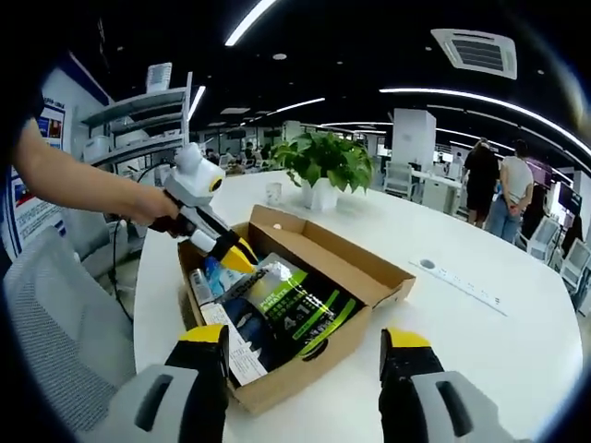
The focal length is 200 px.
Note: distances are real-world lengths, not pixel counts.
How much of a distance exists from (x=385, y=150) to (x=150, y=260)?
6.276m

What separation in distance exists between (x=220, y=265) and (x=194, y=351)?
28.9 cm

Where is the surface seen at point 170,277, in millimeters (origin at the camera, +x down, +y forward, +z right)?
(85, 344, -287)

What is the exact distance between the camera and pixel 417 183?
2.876 metres

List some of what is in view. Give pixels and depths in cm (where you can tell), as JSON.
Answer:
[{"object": "socket strip", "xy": [455, 280], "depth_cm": 34.4}, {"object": "grey chair", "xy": [55, 341]}, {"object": "box", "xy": [305, 365], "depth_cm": 14.0}, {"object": "potted plant", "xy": [323, 161], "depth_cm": 61.2}]

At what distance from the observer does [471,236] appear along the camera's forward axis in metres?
0.560

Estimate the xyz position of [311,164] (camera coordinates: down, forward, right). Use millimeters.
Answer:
(-224, 567, 24)

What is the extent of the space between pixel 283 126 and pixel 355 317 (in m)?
6.605

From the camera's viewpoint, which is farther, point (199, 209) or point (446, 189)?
point (446, 189)

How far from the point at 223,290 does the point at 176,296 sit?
10.7 centimetres

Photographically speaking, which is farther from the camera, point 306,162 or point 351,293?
point 306,162

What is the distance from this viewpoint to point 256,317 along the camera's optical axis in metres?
0.214

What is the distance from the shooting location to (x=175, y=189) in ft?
0.711

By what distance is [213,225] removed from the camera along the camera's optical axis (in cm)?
27.5

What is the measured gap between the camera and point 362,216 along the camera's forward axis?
0.693 m

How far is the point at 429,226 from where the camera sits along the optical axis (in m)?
0.636

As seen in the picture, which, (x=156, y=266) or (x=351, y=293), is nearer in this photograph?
(x=351, y=293)

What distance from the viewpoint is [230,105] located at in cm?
441.8
